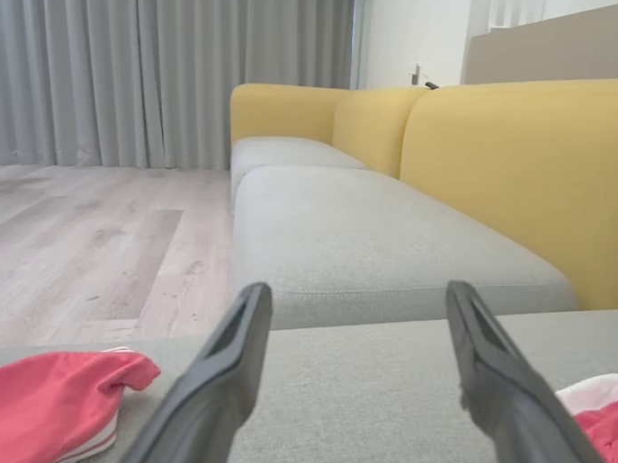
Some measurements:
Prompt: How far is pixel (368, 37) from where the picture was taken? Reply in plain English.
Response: Pixel (368, 37) appears at a camera distance of 3244 mm.

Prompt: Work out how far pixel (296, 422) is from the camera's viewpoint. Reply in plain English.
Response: The z-distance from the camera to pixel (296, 422) is 288 mm.

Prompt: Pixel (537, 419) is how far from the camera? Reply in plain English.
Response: Pixel (537, 419) sits 65 mm from the camera.

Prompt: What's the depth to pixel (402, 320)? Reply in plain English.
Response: Relative to the camera, pixel (402, 320) sits at a depth of 630 mm.

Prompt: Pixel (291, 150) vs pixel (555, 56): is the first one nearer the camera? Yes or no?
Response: No.

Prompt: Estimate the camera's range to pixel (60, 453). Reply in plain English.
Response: Pixel (60, 453) sits 230 mm from the camera.

